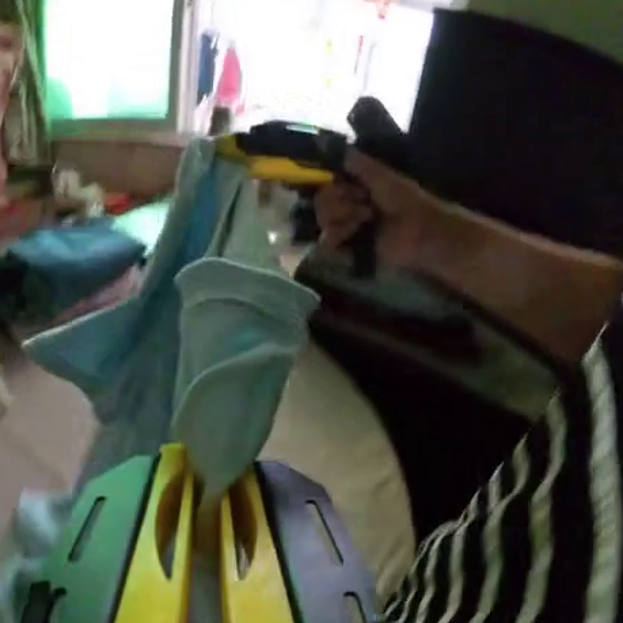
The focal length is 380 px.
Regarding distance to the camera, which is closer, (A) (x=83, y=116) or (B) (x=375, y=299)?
(B) (x=375, y=299)

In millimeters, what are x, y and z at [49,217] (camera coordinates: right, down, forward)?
(-899, -412, 1196)

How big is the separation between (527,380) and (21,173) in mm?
1944

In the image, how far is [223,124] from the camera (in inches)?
45.60

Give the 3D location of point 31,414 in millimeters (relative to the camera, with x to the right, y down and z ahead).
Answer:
(-380, 118, 414)

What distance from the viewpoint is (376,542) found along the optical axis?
402mm

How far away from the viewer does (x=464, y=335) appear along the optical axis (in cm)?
72.4

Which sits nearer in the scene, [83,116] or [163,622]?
[163,622]

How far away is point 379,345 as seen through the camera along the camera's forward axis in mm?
698

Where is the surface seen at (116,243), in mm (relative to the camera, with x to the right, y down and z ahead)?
(-346, -145, 657)

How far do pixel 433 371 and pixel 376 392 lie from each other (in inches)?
4.66

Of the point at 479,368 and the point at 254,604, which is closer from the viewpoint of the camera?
the point at 254,604

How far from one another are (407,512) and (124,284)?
2.023 ft

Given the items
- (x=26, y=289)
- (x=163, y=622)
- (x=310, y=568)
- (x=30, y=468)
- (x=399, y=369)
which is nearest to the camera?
(x=163, y=622)

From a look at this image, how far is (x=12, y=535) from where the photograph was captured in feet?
0.87

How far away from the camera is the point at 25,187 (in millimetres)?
1403

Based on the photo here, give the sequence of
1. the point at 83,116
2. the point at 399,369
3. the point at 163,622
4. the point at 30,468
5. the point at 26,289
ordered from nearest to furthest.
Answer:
1. the point at 163,622
2. the point at 30,468
3. the point at 26,289
4. the point at 399,369
5. the point at 83,116

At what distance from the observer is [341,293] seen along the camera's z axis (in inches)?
27.78

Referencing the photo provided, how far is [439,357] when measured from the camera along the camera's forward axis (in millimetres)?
705

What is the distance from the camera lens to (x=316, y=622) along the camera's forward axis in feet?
0.18

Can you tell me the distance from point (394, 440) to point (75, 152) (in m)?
1.68

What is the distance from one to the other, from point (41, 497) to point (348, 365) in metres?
0.54

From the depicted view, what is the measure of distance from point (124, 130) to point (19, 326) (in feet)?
4.07
